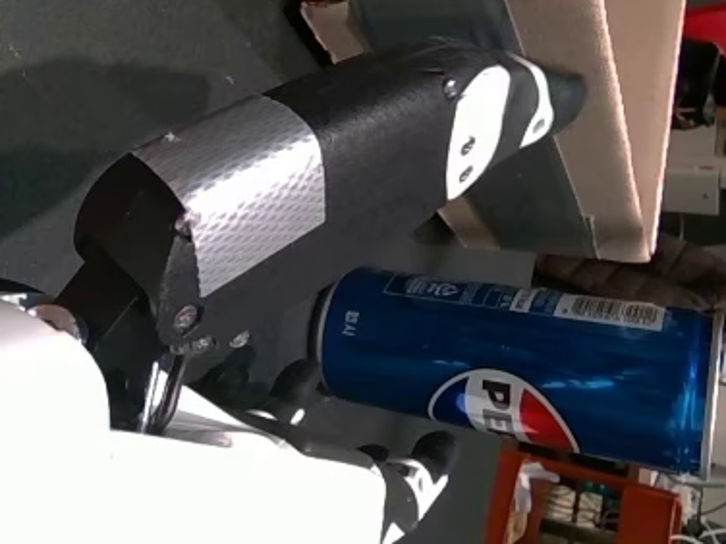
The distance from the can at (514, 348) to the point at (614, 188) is 0.109 m.
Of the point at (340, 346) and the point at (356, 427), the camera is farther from the point at (356, 427).
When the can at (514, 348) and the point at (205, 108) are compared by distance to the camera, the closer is the point at (205, 108).
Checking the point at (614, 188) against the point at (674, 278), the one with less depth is the point at (614, 188).
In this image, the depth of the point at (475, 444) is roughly 0.499 m.
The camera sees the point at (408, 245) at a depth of 0.355 m.
